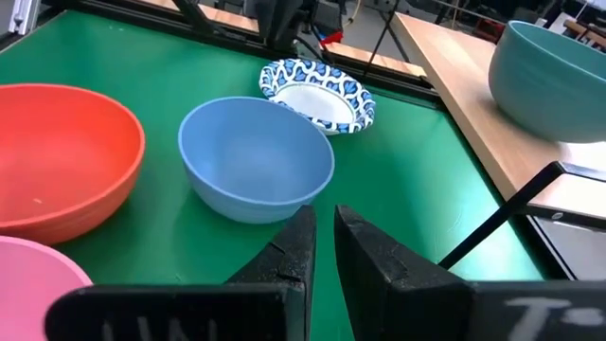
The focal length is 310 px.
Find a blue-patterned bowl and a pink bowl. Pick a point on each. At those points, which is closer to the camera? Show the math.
Blue-patterned bowl: at (304, 84), depth: about 52.6 cm
Pink bowl: at (41, 275), depth: about 17.7 cm
Comparison: 17.7 < 52.6
Closer: pink bowl
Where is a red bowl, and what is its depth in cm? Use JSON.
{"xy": [72, 137], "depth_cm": 28.8}
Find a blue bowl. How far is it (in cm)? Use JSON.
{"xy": [258, 155], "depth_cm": 36.3}
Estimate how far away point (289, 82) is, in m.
0.510
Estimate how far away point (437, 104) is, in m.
0.659
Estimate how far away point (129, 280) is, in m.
0.244
